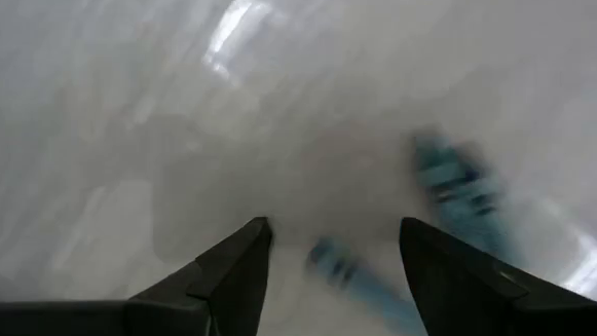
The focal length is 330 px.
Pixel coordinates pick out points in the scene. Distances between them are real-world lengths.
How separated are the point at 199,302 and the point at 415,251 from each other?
0.061 meters

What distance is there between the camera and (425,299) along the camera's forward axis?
0.087 meters

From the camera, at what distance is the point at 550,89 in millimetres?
97

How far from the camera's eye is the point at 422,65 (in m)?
0.096

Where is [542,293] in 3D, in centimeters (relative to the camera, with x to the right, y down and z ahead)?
(4.4, 2.3, 5.9)

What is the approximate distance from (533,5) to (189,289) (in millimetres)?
115

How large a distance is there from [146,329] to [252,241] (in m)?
0.047

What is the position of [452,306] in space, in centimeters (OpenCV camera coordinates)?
(3.5, 3.2, 7.4)

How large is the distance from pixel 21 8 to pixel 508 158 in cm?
14.3

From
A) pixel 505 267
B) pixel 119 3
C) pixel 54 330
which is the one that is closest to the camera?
pixel 54 330

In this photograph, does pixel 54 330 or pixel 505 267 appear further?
pixel 505 267

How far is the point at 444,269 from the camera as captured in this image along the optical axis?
3.04 inches

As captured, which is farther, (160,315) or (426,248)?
(426,248)

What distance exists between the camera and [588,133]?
0.099m

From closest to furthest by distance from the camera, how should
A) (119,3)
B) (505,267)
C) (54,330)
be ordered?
(54,330), (505,267), (119,3)

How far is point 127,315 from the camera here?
0.120 feet

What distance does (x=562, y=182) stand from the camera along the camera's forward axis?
0.336 feet

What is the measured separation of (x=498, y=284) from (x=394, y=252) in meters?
0.047

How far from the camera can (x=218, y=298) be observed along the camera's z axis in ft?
0.204

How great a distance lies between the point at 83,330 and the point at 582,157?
13.1 cm

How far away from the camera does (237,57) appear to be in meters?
0.095

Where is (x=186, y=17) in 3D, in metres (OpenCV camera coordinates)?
(-0.031, -0.041, 0.092)

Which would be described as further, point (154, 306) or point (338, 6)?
point (338, 6)
